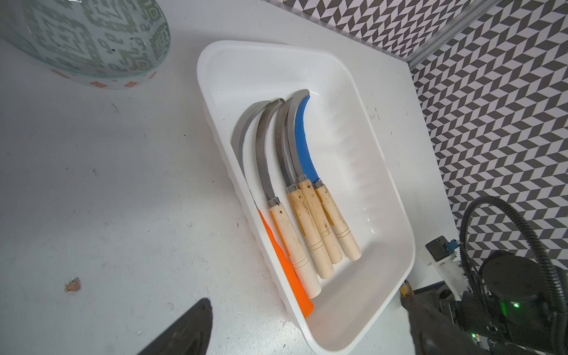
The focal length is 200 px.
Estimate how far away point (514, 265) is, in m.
0.243
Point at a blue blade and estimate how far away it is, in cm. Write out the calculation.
Pixel: (306, 163)
Endpoints: (300, 102), (310, 180)
Size in the image = √((310 − 300)² + (180 − 102)²) = 79 px
True size ≈ 13.2 cm
Distance = focal length × true size / size in the image = 200 × 13.2 / 79 = 33.4 cm
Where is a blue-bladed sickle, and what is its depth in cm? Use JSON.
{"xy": [340, 227], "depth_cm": 33.2}
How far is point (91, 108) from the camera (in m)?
0.202
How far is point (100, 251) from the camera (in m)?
0.184
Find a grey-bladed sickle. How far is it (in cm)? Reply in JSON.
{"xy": [275, 105], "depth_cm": 32.2}
